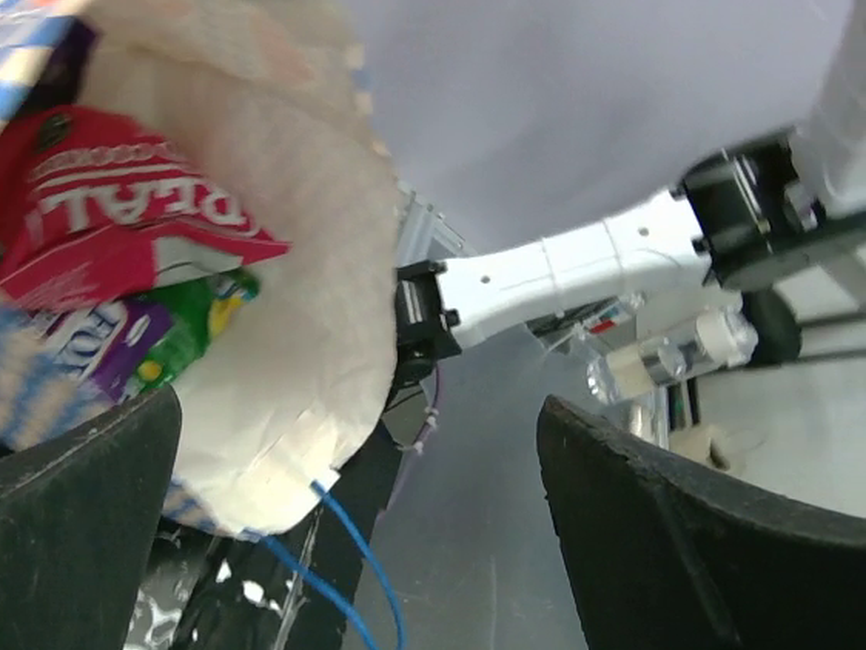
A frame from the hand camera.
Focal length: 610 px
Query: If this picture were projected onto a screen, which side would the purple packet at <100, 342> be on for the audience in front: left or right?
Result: Left
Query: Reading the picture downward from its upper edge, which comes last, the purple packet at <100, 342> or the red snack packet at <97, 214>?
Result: The purple packet
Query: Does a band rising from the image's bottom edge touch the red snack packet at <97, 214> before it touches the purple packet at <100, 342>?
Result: No
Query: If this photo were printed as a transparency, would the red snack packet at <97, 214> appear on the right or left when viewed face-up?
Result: Left
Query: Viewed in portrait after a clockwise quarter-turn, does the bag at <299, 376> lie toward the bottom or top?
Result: Top
